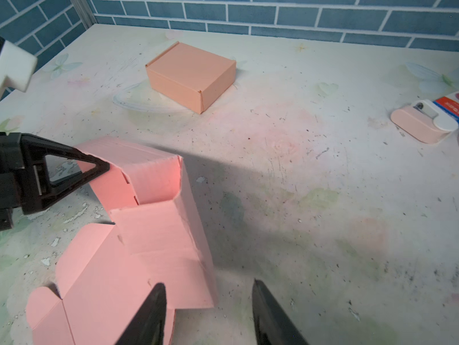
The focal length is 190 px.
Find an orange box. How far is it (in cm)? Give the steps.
Location: (190, 74)
Edge pixels: (175, 100), (202, 50)
Size in the image = sqrt((202 - 175)**2 + (100 - 50)**2) = 57 px
True size ~ 11.5 cm
Depth = focal length * true size / size in the image = 190 * 11.5 / 57 = 38.3 cm
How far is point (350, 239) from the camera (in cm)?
23.4
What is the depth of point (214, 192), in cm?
28.7
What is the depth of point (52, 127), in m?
0.409
